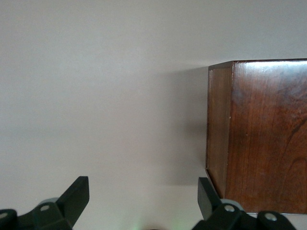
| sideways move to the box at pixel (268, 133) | Right: 0.249 m |
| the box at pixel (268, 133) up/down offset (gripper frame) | Up: 0.007 m |
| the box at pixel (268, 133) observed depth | 0.390 m |
